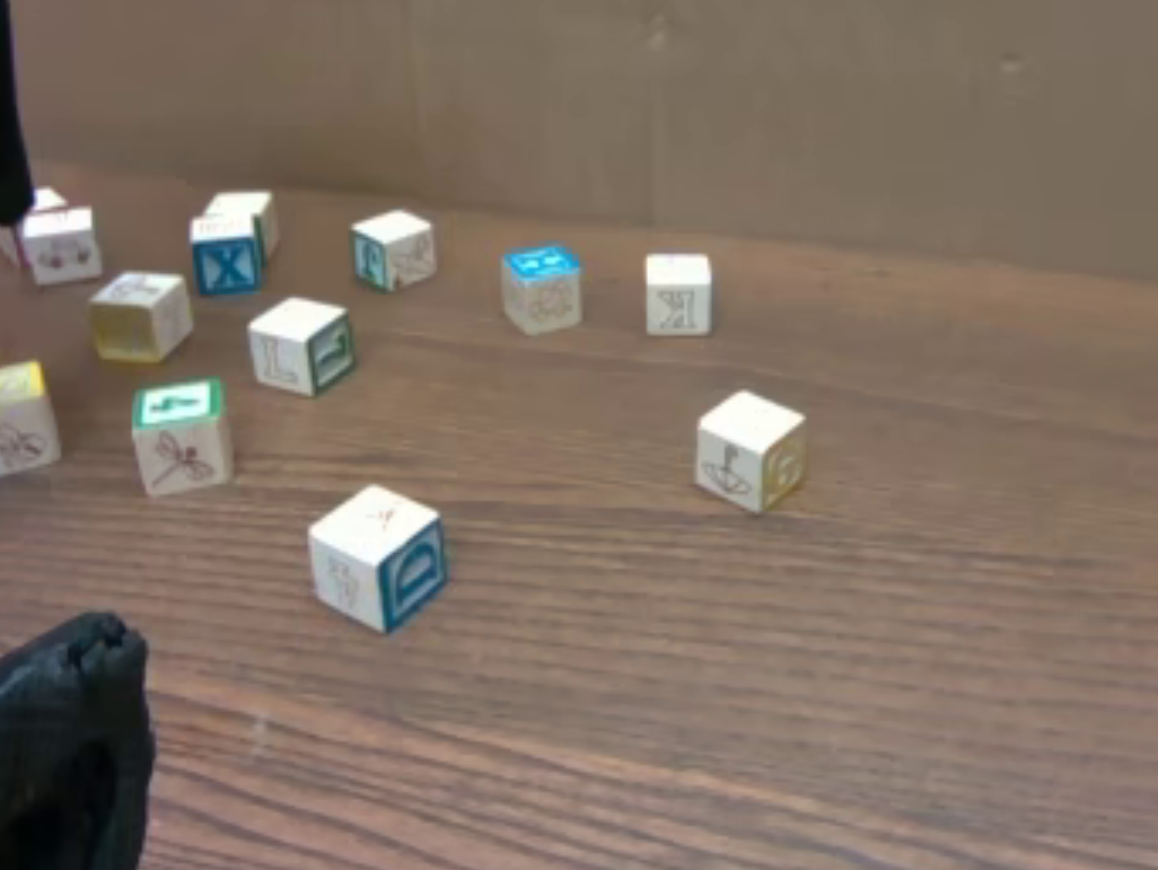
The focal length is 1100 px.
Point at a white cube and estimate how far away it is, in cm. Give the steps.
Location: (303, 330)
Endpoints: (252, 346), (353, 346)
Apparent size = 353 − 252 = 101 px
Real size ≈ 4.2 cm
Depth = focal length × real size / apparent size = 1100 × 4.2 / 101 = 45.7 cm
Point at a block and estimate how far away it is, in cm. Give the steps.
Location: (377, 553)
Endpoints: (315, 521), (437, 588)
Apparent size = √((437 − 315)² + (588 − 521)²) = 139 px
Real size ≈ 4.4 cm
Depth = focal length × real size / apparent size = 1100 × 4.4 / 139 = 34.8 cm
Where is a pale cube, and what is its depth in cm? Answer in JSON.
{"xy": [1, 401], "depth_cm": 40.7}
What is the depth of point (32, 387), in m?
0.416
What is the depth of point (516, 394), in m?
0.479
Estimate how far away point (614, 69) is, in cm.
62.4
